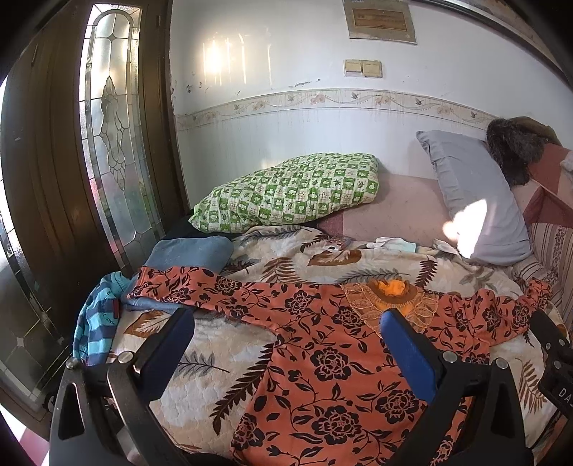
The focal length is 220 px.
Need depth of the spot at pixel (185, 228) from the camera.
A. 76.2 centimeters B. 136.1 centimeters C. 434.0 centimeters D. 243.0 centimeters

A

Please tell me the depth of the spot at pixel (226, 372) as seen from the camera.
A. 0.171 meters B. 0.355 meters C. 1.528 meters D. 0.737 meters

B

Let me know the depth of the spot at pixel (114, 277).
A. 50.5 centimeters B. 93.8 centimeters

A

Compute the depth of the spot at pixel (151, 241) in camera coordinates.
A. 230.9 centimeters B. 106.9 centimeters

B

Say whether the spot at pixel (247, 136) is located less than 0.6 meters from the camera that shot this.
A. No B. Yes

A

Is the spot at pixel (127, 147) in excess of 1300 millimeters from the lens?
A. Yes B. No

B

